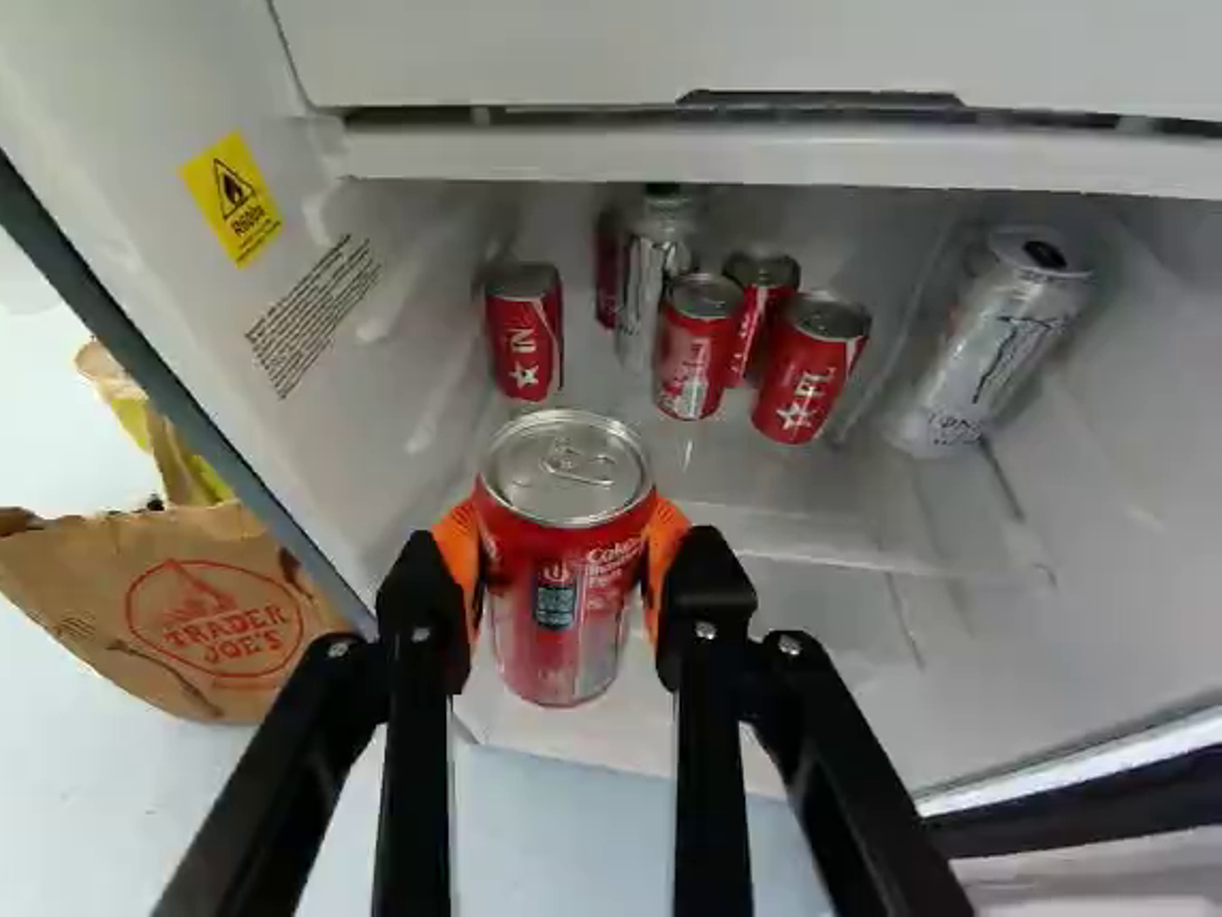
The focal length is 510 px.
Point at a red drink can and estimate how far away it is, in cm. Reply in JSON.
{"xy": [569, 612], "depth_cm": 16.8}
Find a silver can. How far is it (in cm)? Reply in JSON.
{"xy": [1030, 291], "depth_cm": 27.4}
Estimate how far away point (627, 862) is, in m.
0.542
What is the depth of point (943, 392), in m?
0.336
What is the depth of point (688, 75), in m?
0.148
